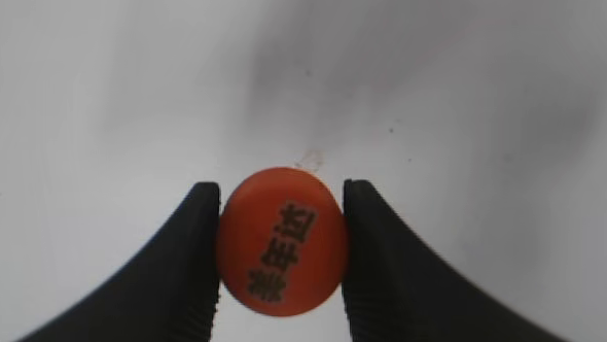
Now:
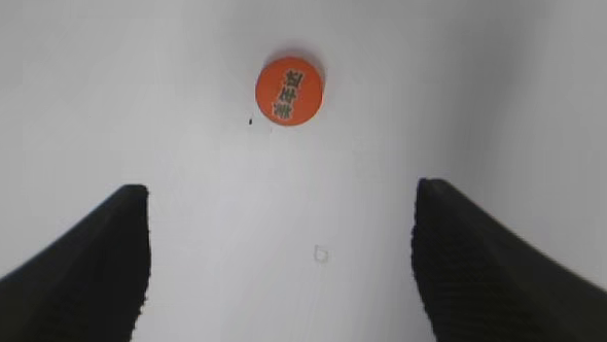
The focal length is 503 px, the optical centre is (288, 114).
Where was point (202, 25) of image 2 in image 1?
[170, 74]
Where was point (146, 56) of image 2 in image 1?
[90, 113]
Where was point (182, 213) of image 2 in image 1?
hidden
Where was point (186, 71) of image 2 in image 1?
[147, 137]
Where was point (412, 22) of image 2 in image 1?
[472, 83]
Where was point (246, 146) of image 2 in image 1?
hidden
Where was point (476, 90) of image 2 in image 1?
[558, 180]
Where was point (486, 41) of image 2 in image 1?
[578, 115]
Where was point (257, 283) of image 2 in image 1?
out of view
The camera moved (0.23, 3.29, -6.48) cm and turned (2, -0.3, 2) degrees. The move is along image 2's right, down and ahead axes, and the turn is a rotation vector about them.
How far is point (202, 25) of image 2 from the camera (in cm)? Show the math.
In image 1: (170, 74)
Lens distortion: small
Corrected for the turn = (170, 74) rotated by (-2, 0.3, -2) degrees = (172, 96)
Parallax in y = 96 - 25 = 71 px
Pixels from centre = 96 - 114 = -18 px
Depth = (focal length * move down - pixels from centre * move ahead) / parallax = (503 * 3.29 - (-18) * (-6.48)) / 71 = (1654.87 - 116.64) / 71 = 1538.23 / 71 = 21.7 cm
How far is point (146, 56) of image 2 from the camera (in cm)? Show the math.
In image 1: (90, 113)
Lens distortion: small
Corrected for the turn = (90, 113) rotated by (-2, 0.3, -2) degrees = (93, 137)
Parallax in y = 137 - 56 = 81 px
Pixels from centre = 137 - 114 = 23 px
Depth = (focal length * move down - pixels from centre * move ahead) / parallax = (503 * 3.29 - 23 * (-6.48)) / 81 = (1654.87 - (-149.04)) / 81 = 1803.91 / 81 = 22.3 cm
